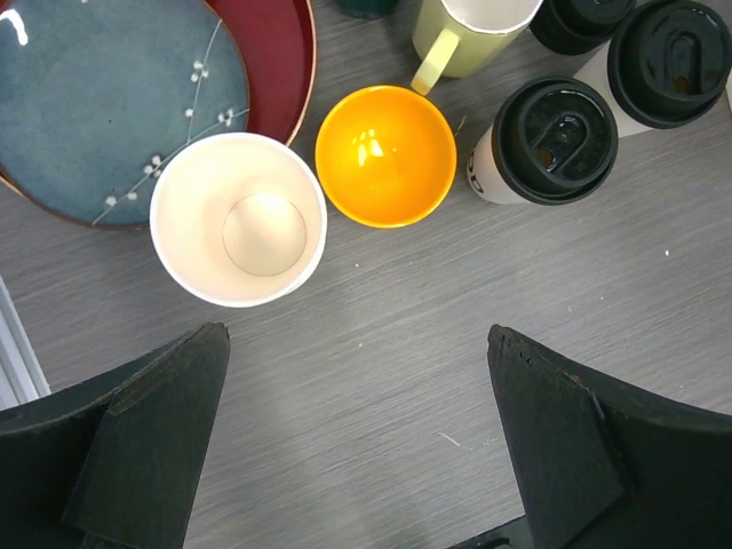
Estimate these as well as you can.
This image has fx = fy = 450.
distance from the pale yellow mug near (459, 34) to the orange bowl near (384, 145): 11 centimetres
the black lid near (555, 132) aperture needed: 8 centimetres
width (the orange bowl near (384, 145)): 11 centimetres
depth at the orange bowl near (384, 145): 39 centimetres
estimated depth of the pale yellow mug near (459, 34): 31 centimetres
